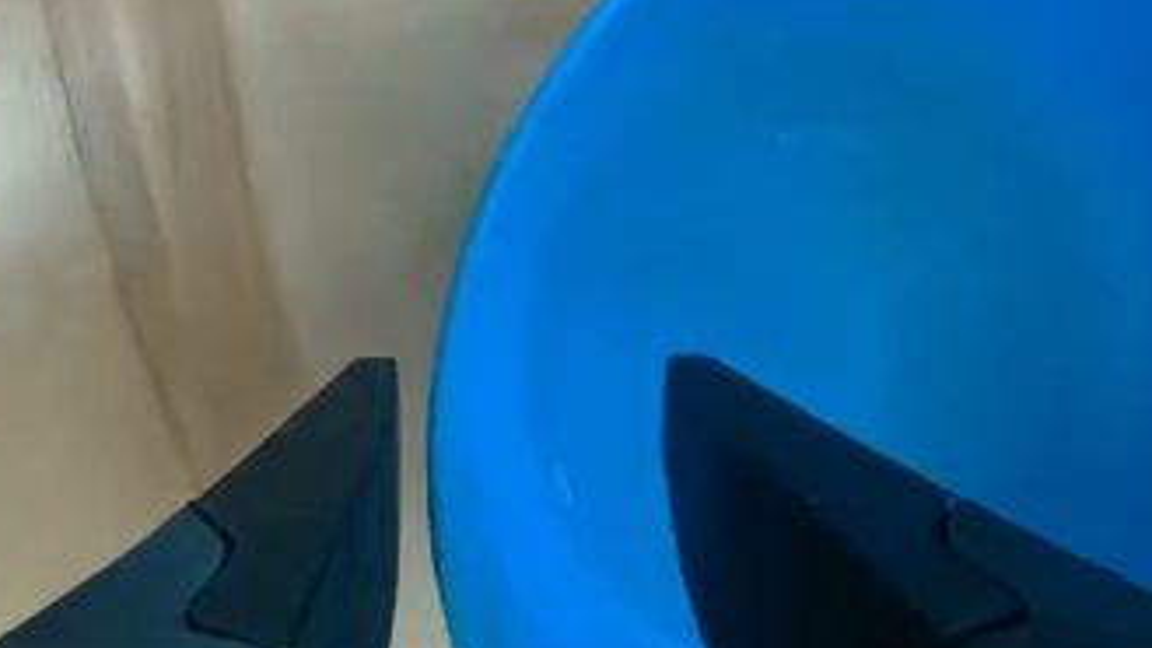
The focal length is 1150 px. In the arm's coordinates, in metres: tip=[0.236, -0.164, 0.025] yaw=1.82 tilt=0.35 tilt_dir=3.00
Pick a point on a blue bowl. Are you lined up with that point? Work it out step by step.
Blue bowl: at (1027, 141)
Spot straight below the gripper: (514, 378)
Error right in the image ≈ 0.066 m
Error up in the image ≈ 0.028 m
Image right, in the arm's axes = (cos(yaw), sin(yaw)) = (cos(1.82), sin(1.82)) = (-0.247, 0.969)
Image up, in the arm's axes = (-sin(yaw), cos(yaw)) = (-0.969, -0.247)
Move = error right · image right + error up · image up = 0.066 · (-0.247, 0.969) + 0.028 · (-0.969, -0.247) = (-0.043, 0.057) m
New position = tip + move = (0.236, -0.164) + (-0.043, 0.057) = (0.193, -0.107) m
Length of the move = √((-0.043)² + 0.057²) = 0.071 m
Lined up (within 0.02 m)? 0.071 ≥ 0.02, so no
